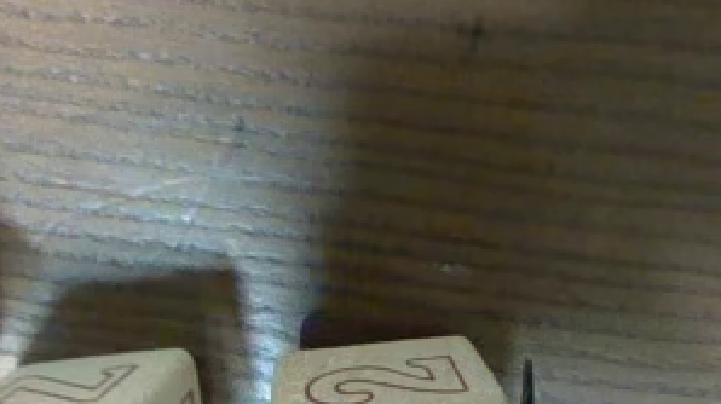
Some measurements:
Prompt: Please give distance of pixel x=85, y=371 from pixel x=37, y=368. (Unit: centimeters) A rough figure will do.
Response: 1 cm.

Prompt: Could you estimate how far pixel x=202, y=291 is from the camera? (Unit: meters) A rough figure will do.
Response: 0.12 m.

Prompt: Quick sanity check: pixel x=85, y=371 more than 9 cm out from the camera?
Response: Yep.

